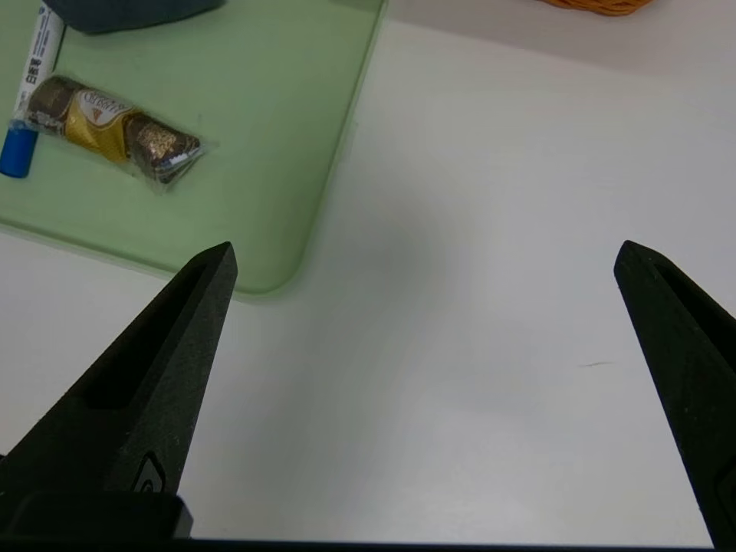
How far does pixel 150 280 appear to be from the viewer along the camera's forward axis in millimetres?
344

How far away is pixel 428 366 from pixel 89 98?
282mm

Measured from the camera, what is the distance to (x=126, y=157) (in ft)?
1.12

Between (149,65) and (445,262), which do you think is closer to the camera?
(445,262)

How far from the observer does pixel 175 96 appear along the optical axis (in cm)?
36.4

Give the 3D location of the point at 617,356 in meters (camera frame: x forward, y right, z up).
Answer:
(0.316, 0.161, -0.052)

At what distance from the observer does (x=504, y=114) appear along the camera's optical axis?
0.35 m

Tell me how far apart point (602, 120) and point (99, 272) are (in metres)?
0.37

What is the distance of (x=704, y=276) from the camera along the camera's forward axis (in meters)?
0.32

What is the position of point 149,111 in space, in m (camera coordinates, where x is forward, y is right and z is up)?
(0.363, -0.158, 0.119)

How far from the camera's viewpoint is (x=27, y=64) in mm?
361

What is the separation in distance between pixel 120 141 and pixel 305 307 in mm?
163

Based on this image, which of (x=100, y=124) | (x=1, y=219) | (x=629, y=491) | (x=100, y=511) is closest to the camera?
(x=100, y=511)

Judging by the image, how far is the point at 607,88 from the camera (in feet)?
1.14

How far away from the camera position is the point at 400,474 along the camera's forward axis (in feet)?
1.02

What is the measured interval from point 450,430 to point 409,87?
239 millimetres

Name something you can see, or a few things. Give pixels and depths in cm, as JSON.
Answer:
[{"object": "snack", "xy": [114, 136], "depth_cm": 32.8}, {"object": "tray", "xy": [254, 115], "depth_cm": 35.9}]
